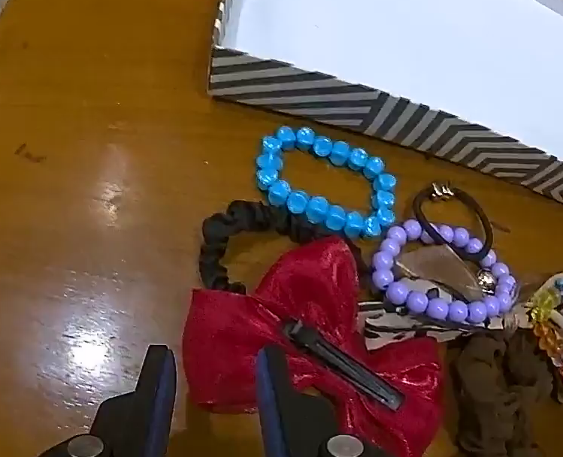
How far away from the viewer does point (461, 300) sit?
18.6 centimetres

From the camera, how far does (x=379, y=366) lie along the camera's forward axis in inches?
6.74

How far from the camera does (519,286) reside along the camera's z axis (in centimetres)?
21.1

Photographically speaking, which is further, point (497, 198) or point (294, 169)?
point (497, 198)

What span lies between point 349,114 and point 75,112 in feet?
0.440

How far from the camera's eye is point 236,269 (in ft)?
0.630

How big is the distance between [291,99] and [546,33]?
274 millimetres

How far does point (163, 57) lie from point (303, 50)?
0.078 m

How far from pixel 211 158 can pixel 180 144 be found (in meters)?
0.016

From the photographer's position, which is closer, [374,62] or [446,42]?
[374,62]

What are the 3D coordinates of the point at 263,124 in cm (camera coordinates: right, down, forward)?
(-0.8, -5.1, 22.4)

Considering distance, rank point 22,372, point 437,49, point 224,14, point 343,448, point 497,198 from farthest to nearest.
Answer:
1. point 437,49
2. point 497,198
3. point 224,14
4. point 22,372
5. point 343,448

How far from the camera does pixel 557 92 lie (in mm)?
293

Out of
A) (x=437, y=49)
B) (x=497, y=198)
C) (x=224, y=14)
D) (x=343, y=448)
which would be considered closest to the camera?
(x=343, y=448)

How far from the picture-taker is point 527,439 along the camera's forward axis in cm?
16.9

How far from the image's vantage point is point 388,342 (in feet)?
0.583

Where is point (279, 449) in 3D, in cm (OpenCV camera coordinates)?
(0.1, 4.2, 8.1)

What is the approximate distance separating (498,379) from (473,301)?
36 millimetres

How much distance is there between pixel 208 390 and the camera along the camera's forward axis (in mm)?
157

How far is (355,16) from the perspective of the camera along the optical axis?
269 millimetres

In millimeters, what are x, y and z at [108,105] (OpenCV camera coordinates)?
(-84, -62, 212)

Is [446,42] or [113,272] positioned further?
[446,42]

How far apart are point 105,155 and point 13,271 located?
0.068m
